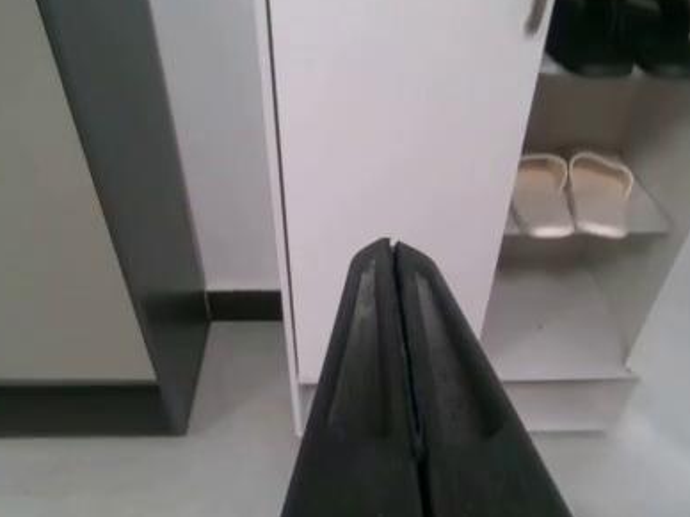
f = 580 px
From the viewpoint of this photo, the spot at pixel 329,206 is 63 centimeters away.
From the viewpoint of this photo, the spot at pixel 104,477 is 85 centimeters away.
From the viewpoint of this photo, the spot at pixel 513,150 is 59 centimeters away.
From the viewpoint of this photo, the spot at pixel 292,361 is 78 centimeters away.
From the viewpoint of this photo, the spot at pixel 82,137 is 57 centimeters away.
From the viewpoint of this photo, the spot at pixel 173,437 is 90 centimeters away.
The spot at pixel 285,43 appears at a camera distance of 52 centimeters.
